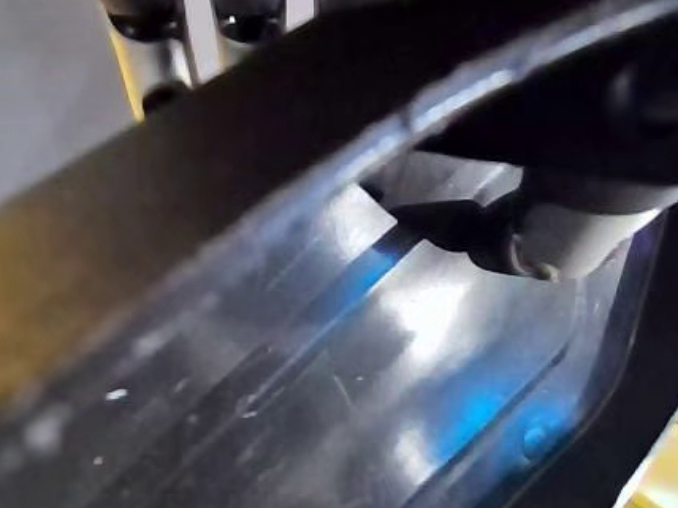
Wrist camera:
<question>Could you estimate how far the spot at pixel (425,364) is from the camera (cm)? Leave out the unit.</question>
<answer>12.2</answer>
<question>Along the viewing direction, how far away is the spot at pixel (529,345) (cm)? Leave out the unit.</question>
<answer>14.4</answer>
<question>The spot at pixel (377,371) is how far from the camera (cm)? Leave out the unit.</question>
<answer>11.4</answer>
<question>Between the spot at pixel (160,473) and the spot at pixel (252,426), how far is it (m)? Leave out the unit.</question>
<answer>0.026</answer>
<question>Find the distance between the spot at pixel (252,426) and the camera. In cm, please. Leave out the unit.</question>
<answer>9.8</answer>
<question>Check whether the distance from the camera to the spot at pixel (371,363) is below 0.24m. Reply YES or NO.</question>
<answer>YES.</answer>
